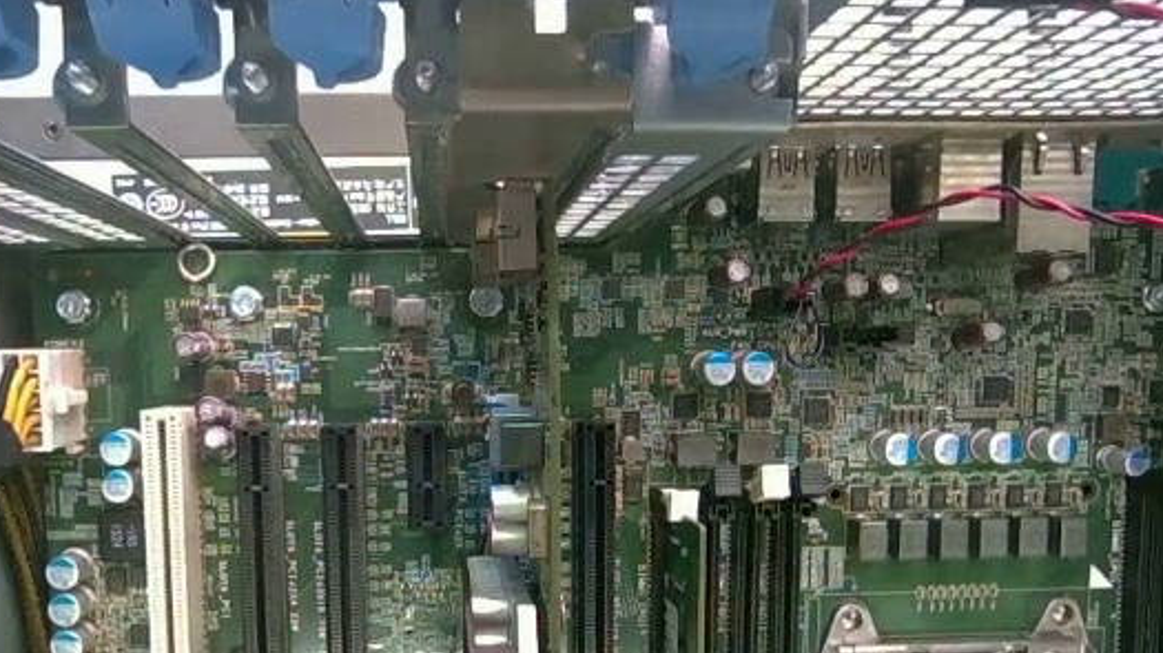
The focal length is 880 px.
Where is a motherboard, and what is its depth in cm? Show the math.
Location: (836, 516)
Edges: (49, 471), (1121, 549)
Apparent span = √((1121 − 49)² + (549 − 471)²) = 1075 px
Physical span ≈ 27.3 cm
Distance = focal length × physical span ÷ apparent span = 880 × 27.3 ÷ 1075 = 22.3 cm
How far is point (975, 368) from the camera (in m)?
0.219
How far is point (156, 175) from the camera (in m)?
0.133
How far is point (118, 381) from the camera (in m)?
0.212
